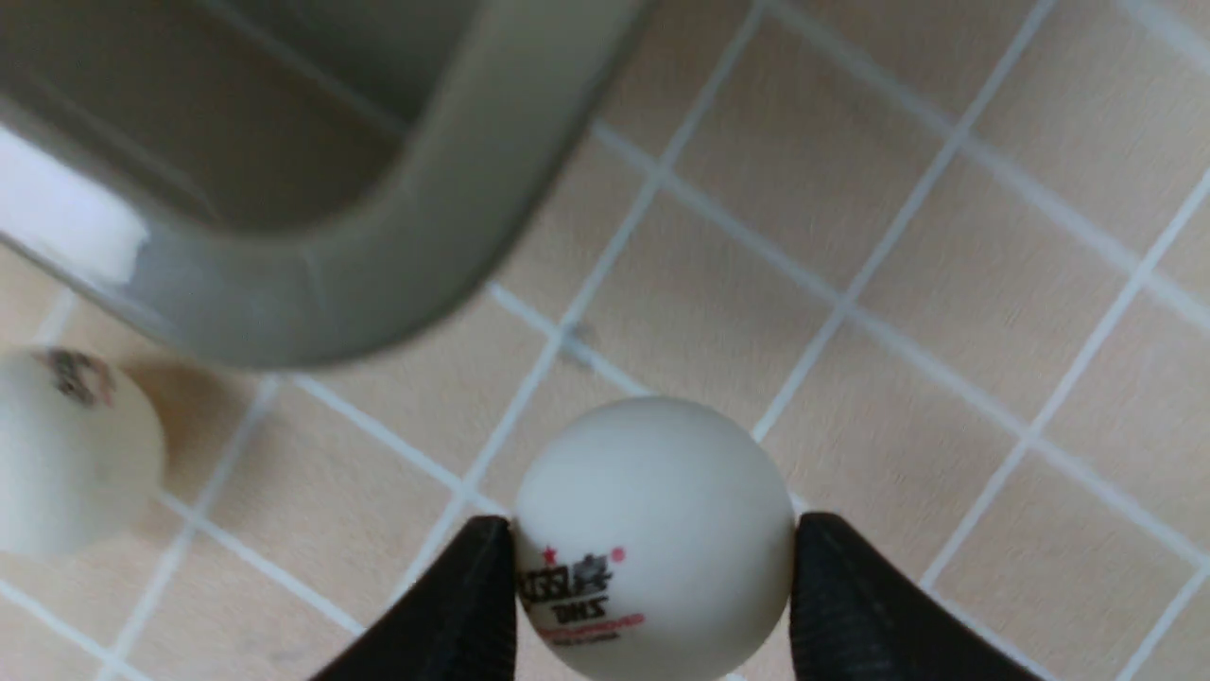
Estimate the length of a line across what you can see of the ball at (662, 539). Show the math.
Physical span ~ 3.5 cm
Opposite edges: (516, 539), (792, 539)
Apparent span = 792 - 516 = 276 px
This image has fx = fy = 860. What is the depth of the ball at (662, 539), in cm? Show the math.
Distance from the camera = focal length * physical span / apparent span = 860 * 3.5 / 276 = 10.9 cm
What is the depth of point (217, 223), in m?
0.101
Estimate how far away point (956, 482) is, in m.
0.188
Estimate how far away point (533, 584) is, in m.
0.106
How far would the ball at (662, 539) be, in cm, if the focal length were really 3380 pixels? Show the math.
Distance from the camera = focal length * physical span / apparent span = 3380 * 3.5 / 276 = 42.9 cm
